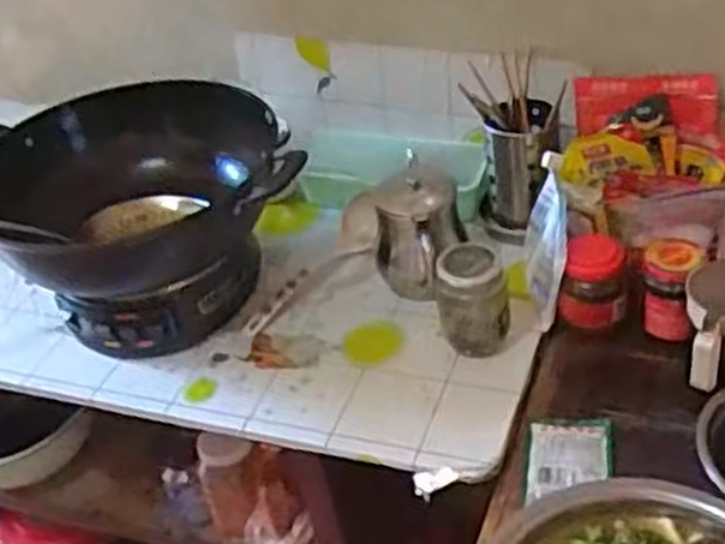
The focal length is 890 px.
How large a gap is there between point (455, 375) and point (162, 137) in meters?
0.491

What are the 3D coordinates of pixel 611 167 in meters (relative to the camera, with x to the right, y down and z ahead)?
(0.305, -0.127, 1.062)

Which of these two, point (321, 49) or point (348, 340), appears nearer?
point (348, 340)

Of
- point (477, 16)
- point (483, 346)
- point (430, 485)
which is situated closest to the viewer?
point (430, 485)

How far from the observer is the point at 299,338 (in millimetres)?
1120

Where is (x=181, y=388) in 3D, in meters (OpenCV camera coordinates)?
(-0.212, 0.137, 1.098)

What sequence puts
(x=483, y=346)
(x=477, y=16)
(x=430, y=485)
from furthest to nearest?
(x=477, y=16) → (x=483, y=346) → (x=430, y=485)

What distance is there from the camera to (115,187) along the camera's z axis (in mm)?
1183

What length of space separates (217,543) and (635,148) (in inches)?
31.60

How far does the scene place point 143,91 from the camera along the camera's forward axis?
1173mm

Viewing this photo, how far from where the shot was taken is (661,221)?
106.0cm

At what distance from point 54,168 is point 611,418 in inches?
29.26

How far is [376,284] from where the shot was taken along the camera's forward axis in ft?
3.911

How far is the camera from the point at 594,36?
1.108m

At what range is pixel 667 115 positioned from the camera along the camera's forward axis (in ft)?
3.531

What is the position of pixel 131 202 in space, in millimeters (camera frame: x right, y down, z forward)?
(-299, -93, 1197)

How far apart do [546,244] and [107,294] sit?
527mm

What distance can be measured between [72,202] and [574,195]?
0.633m

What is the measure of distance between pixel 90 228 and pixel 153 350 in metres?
0.182

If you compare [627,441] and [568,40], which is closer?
[627,441]

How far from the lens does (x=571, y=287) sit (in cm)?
104.0

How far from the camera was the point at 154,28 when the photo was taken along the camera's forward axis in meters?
1.397

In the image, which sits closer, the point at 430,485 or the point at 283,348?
the point at 430,485
